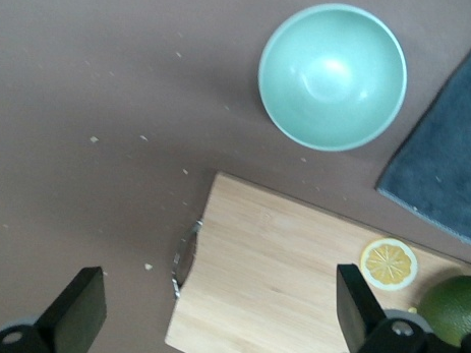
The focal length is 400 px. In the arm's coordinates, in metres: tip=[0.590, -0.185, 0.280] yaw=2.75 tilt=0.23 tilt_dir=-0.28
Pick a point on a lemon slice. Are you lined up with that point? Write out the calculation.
Lemon slice: pixel (389, 262)
Where the gripper would land: (292, 146)
Offset right in the image ≈ 0.105 m
Offset up in the image ≈ -0.119 m
Image right, in the arm's axes = (cos(yaw), sin(yaw)) = (cos(2.75), sin(2.75)) = (-0.924, 0.382)
Image up, in the arm's axes = (-sin(yaw), cos(yaw)) = (-0.382, -0.924)
Move = offset right × image right + offset up × image up = 0.105 × (-0.924, 0.382) + (-0.119) × (-0.382, -0.924) = (-0.052, 0.150) m
Target = tip + move = (0.590, -0.185) + (-0.052, 0.150) = (0.538, -0.035) m
Length of the move = √((-0.052)² + 0.150²) = 0.159 m
Lined up (within 0.02 m)? 0.159 ≥ 0.02, so no
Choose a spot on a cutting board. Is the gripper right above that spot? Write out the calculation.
Cutting board: pixel (255, 306)
Where the gripper would land: (292, 146)
Offset right in the image ≈ -0.040 m
Offset up in the image ≈ -0.189 m
Image right, in the arm's axes = (cos(yaw), sin(yaw)) = (cos(2.75), sin(2.75)) = (-0.924, 0.382)
Image up, in the arm's axes = (-sin(yaw), cos(yaw)) = (-0.382, -0.924)
Move = offset right × image right + offset up × image up = -0.040 × (-0.924, 0.382) + (-0.189) × (-0.382, -0.924) = (0.109, 0.159) m
Target = tip + move = (0.590, -0.185) + (0.109, 0.159) = (0.699, -0.026) m
Length of the move = √(0.109² + 0.159²) = 0.193 m
Lined up (within 0.02 m)? 0.193 ≥ 0.02, so no
